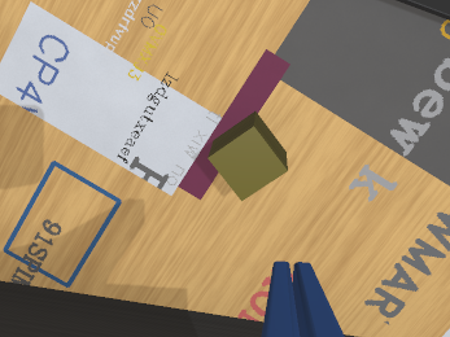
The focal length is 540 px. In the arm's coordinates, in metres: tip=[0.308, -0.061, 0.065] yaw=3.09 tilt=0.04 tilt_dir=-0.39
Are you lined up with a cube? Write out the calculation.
Cube: at (248, 156)
Where the gripper would land: (278, 101)
Gap right in the image: about -0.012 m
Gap up in the image: about -0.018 m
Image right, in the arm's axes = (cos(yaw), sin(yaw)) = (cos(3.09), sin(3.09)) = (-0.999, 0.052)
Image up, in the arm's axes = (-sin(yaw), cos(yaw)) = (-0.052, -0.999)
Move = gap right * image right + gap up * image up = -0.012 * (-0.999, 0.052) + (-0.018) * (-0.052, -0.999) = (0.013, 0.017) m
Goal = tip + move = (0.308, -0.061) + (0.013, 0.017) = (0.321, -0.044) m
Distance to move = sqrt(0.013^2 + 0.017^2) = 0.021 m
Lined up (within 0.02 m)? 0.021 >= 0.02, so no
